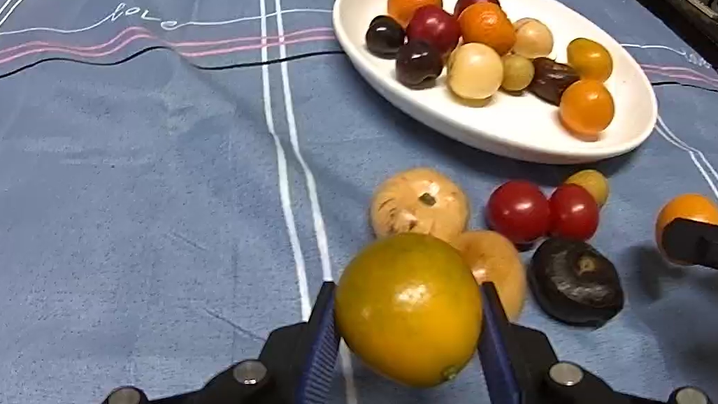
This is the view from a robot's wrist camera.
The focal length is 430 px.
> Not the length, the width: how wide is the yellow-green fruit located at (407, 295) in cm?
3.9
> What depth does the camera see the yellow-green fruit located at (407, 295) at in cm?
9.9
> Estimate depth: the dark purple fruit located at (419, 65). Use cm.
26.7
